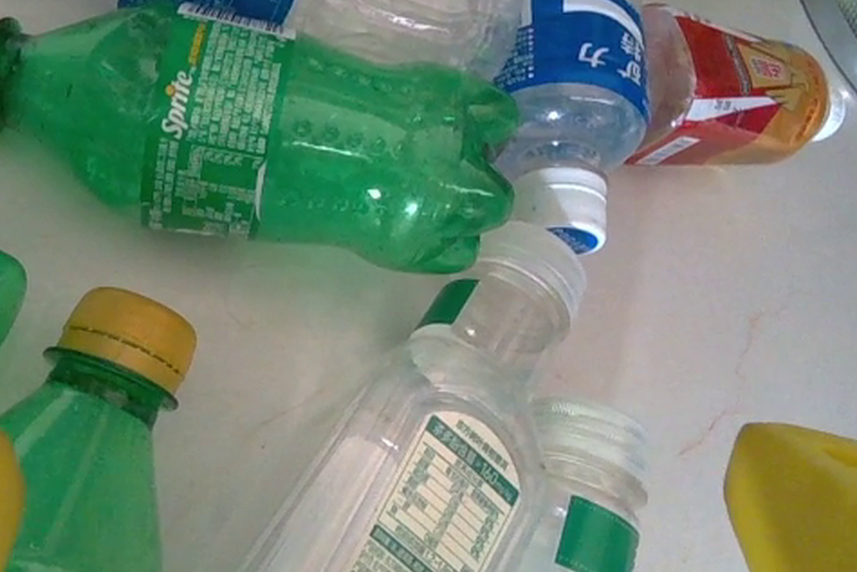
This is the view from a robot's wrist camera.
The gripper is lined up with the yellow-capped green bottle at x=98, y=471 once it moves 2 in to the left and 2 in down.
The estimated depth of the yellow-capped green bottle at x=98, y=471 from the camera is 6 in.
